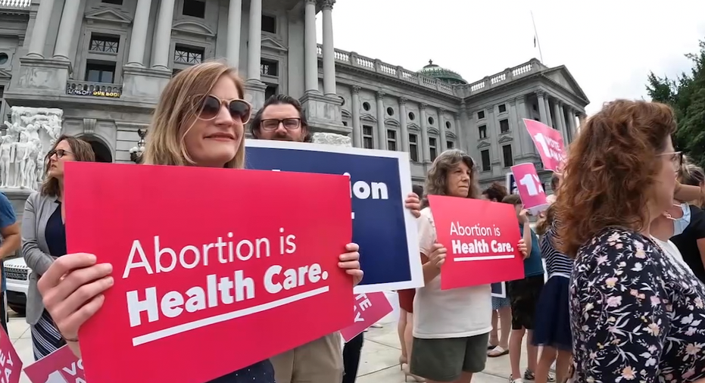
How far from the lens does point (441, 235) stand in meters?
2.53

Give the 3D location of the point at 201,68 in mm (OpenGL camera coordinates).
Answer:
(-584, 475, -1391)

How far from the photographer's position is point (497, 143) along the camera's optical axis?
37594 millimetres

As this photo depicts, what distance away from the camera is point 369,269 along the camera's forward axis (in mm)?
2014

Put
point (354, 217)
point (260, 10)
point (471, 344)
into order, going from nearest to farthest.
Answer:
point (354, 217), point (471, 344), point (260, 10)

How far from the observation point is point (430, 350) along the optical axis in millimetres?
2396

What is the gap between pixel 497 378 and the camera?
12.6 ft

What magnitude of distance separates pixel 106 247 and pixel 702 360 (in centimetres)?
174

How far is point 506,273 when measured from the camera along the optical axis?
2.91 meters

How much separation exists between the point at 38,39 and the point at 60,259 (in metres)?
22.6

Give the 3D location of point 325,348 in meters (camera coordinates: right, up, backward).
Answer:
(-0.13, -0.77, -1.77)

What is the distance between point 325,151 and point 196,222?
1.05 m

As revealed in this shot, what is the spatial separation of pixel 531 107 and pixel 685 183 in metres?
38.2

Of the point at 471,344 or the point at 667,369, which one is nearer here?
the point at 667,369

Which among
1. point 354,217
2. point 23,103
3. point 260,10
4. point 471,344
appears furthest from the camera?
point 260,10

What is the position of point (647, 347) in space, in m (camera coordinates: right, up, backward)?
(0.84, -0.45, -1.03)

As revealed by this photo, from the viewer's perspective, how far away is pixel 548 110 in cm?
3653

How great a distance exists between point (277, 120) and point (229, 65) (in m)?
0.84

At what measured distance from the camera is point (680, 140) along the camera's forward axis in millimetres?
19562

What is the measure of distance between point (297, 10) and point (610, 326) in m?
27.6

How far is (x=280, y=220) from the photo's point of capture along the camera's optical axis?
4.41ft

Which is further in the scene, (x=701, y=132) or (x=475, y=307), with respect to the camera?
(x=701, y=132)

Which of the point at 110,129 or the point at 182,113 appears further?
the point at 110,129
